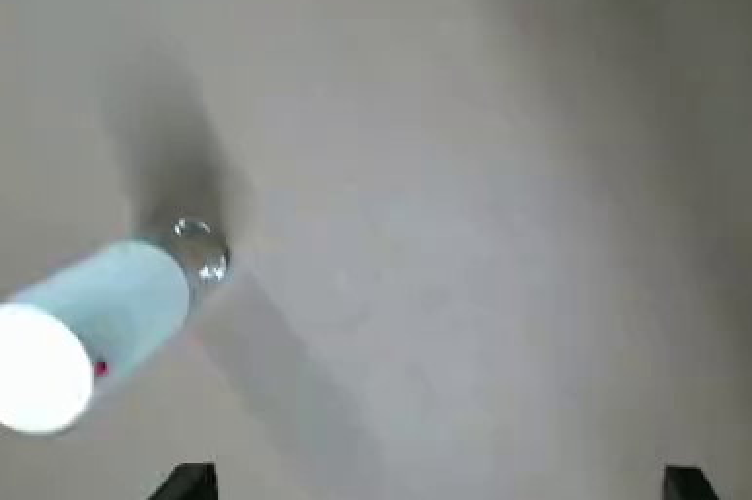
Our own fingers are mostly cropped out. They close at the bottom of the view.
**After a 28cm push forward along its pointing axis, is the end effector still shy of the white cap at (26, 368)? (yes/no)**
no

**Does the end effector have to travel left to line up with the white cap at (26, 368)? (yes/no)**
yes

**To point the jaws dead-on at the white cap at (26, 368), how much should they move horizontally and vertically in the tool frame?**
left by 20.0cm, then down by 3.2cm

